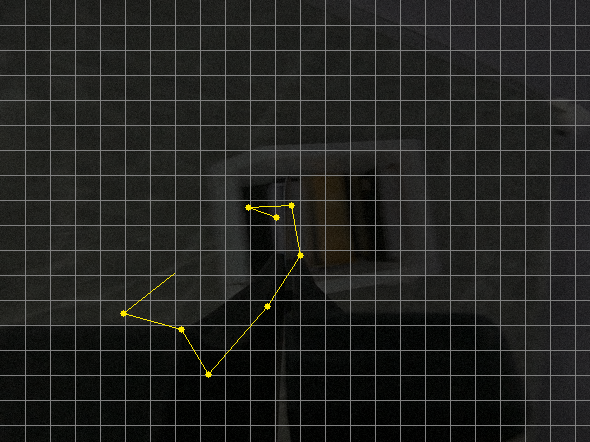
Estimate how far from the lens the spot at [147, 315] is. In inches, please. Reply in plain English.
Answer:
The spot at [147, 315] has a depth from the camera of 12.6 in.
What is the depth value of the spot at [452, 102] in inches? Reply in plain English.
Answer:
The spot at [452, 102] has a depth from the camera of 17.0 in.
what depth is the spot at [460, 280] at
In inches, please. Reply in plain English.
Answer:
The camera sees the spot at [460, 280] at a depth of 16.0 in.
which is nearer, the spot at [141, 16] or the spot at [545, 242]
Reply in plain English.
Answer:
The spot at [141, 16] and the spot at [545, 242] differ in depth, and the closer of them is the spot at [141, 16].
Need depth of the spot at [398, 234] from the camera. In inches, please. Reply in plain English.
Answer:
The camera sees the spot at [398, 234] at a depth of 13.4 in.
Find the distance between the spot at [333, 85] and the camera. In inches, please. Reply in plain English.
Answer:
From the lens, the spot at [333, 85] is about 15.5 in away.
